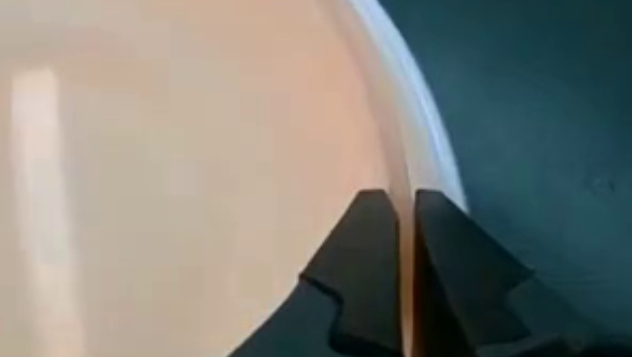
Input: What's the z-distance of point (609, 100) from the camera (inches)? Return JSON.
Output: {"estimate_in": 7.1}
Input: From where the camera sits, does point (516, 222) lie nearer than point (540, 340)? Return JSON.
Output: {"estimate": false}
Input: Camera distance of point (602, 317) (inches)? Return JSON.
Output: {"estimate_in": 6.9}
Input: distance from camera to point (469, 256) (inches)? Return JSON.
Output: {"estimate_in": 3.2}
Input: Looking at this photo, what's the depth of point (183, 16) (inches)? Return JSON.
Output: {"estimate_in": 5.9}
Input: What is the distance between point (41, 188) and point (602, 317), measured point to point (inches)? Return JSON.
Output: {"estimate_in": 5.4}
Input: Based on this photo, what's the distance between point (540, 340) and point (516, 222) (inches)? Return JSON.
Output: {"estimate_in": 4.9}
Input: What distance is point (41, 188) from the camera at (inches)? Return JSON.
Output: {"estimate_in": 6.1}
